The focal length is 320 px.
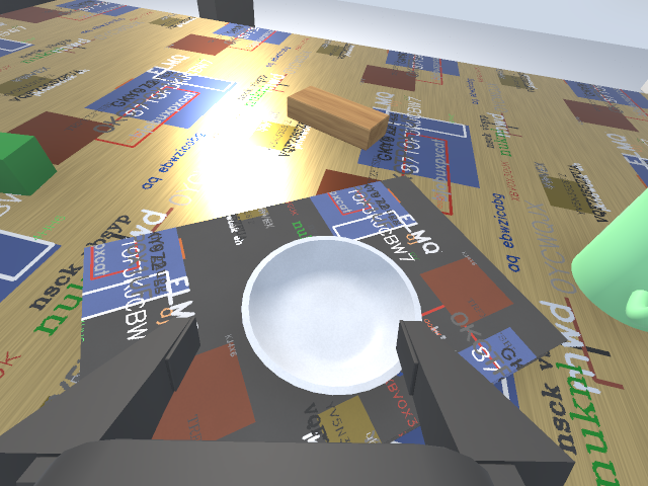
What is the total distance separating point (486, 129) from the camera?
0.354m

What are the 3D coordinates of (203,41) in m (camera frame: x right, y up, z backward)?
(-0.178, 0.297, -0.466)

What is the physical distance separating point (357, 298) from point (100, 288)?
0.130 meters

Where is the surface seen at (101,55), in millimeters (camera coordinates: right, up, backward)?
(-280, 237, -400)

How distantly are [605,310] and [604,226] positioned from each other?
9.6 centimetres

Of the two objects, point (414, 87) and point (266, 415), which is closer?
point (266, 415)

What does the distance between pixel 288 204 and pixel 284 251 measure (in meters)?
0.061

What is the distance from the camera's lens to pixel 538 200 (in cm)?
27.2

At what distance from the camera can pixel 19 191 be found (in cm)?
22.1

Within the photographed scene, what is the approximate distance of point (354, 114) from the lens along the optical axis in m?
0.302

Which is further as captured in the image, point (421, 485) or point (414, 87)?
point (414, 87)

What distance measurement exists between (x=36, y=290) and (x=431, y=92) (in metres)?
0.439

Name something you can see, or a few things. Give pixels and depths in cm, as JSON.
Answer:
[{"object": "block", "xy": [22, 164], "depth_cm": 21.5}, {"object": "book", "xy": [226, 360], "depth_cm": 14.0}, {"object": "bowl", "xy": [328, 314], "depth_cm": 15.6}]

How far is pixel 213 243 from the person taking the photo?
0.185 meters

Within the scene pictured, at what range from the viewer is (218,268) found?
173 millimetres

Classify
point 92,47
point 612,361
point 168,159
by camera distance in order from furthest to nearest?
point 92,47
point 168,159
point 612,361

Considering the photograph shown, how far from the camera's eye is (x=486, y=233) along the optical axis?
239mm

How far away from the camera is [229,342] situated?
0.479 feet
